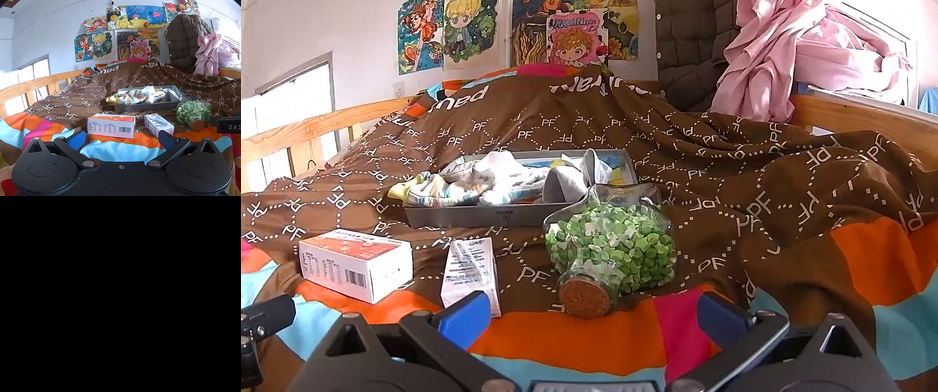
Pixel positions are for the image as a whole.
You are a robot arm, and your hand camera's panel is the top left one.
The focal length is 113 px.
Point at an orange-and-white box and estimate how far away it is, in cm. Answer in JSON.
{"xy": [111, 125], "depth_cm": 28.7}
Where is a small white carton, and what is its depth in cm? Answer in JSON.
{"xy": [158, 124], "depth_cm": 32.3}
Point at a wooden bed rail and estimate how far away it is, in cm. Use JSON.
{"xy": [37, 84], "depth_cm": 48.3}
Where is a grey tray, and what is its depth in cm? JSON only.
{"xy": [144, 106], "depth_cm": 46.0}
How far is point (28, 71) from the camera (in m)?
1.456
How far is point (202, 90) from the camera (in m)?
0.501
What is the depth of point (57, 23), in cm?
115.1
